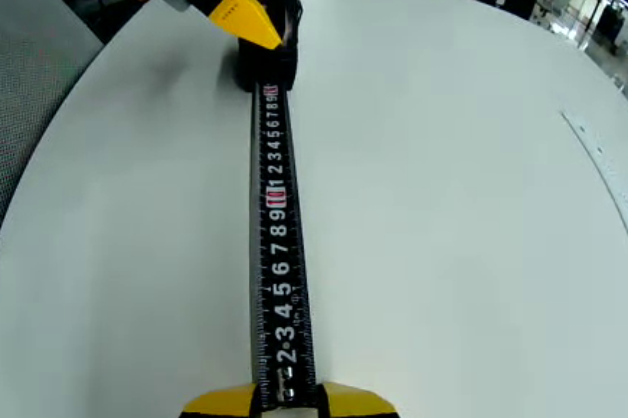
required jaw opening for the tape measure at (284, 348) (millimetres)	24
